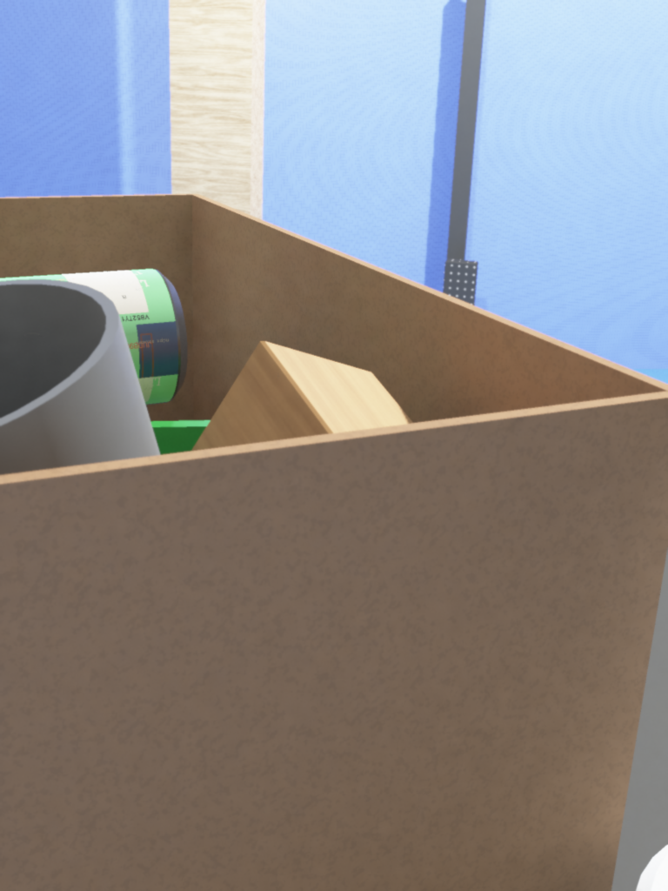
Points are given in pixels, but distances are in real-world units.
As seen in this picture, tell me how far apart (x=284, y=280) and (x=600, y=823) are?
0.27 meters

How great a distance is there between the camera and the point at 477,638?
0.858 ft

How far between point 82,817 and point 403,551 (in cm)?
9.0

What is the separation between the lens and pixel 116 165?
117.87 inches

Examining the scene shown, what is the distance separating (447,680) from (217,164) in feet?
7.99

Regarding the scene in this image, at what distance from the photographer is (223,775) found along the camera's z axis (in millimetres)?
241

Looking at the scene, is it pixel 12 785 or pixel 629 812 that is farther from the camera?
pixel 629 812

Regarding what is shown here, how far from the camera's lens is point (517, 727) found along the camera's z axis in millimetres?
279

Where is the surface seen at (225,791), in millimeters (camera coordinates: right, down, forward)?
(-25, 79, 243)

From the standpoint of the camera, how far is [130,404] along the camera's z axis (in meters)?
0.24

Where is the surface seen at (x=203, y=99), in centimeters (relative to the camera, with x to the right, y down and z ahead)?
(-30.8, -81.8, 252.0)

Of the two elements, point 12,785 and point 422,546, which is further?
point 422,546

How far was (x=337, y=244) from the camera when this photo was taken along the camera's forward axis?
3.14 metres

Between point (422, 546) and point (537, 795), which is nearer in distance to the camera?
point (422, 546)

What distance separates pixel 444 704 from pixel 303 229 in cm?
293.8

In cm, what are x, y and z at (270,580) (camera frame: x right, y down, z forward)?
(-1.4, 2.9, 22.9)

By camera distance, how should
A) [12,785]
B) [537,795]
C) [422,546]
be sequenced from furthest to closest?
[537,795]
[422,546]
[12,785]

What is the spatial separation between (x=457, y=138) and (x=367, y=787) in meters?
2.89

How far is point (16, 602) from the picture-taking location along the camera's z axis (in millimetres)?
205

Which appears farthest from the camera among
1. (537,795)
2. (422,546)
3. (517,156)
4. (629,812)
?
(517,156)

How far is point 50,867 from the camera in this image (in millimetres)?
229

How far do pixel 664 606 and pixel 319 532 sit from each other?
1.110ft

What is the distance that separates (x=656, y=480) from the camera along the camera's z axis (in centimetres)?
27.1
